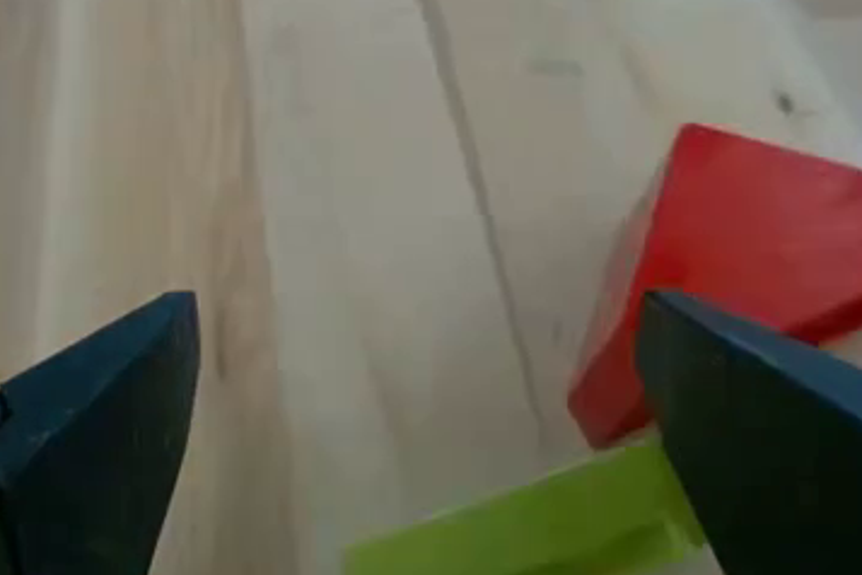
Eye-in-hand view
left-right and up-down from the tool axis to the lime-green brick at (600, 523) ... 2 cm right, 2 cm down.
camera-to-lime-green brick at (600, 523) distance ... 10 cm.
